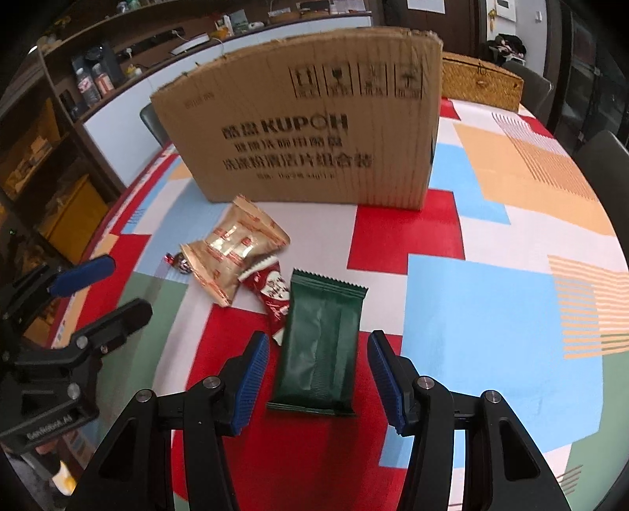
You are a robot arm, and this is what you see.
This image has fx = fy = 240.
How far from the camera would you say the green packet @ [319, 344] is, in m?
That's 0.137 metres.
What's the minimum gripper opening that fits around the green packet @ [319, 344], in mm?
The green packet @ [319, 344]: about 45 millimetres.
